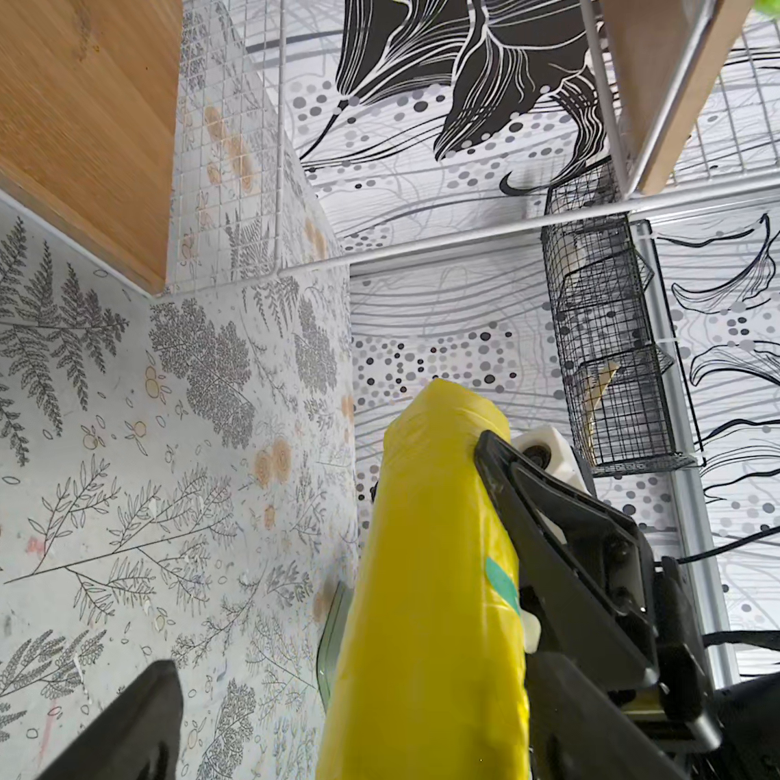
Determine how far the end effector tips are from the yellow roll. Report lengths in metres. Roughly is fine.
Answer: 0.02 m
